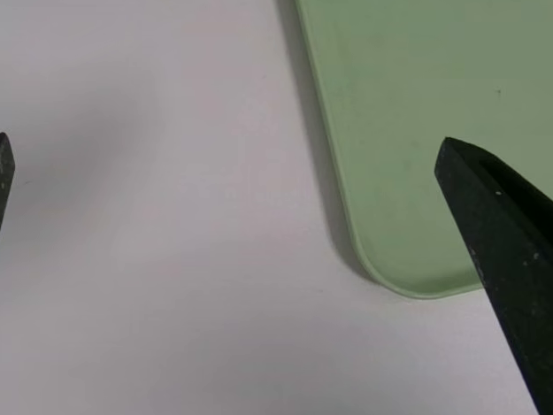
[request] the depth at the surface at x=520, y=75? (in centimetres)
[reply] approximately 29.6 cm
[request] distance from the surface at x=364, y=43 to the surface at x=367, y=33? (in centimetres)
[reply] approximately 0.5 cm
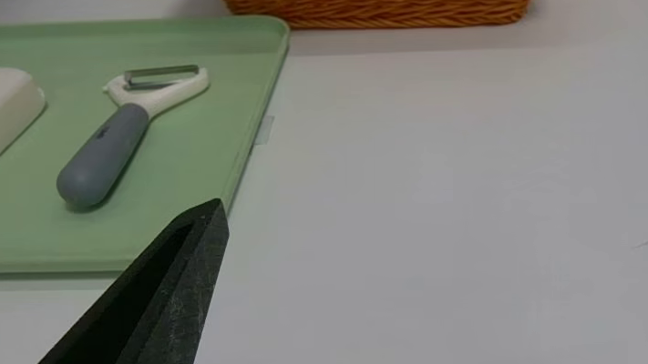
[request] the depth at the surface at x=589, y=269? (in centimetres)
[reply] approximately 23.7 cm
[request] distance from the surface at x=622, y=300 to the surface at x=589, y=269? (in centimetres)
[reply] approximately 2.0 cm
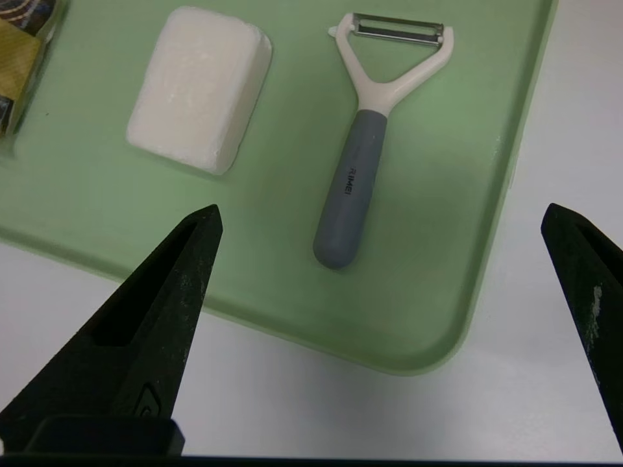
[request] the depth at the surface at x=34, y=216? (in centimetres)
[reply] approximately 28.5 cm
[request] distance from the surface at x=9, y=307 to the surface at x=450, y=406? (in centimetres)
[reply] approximately 28.0 cm
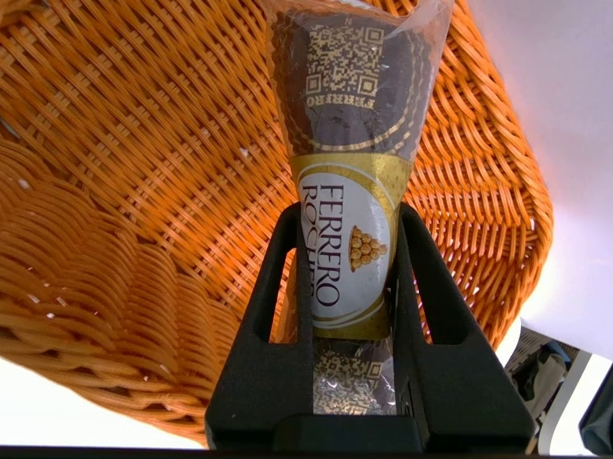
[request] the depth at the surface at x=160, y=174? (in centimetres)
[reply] approximately 19.4 cm
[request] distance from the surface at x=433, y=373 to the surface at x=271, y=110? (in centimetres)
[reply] approximately 17.7 cm
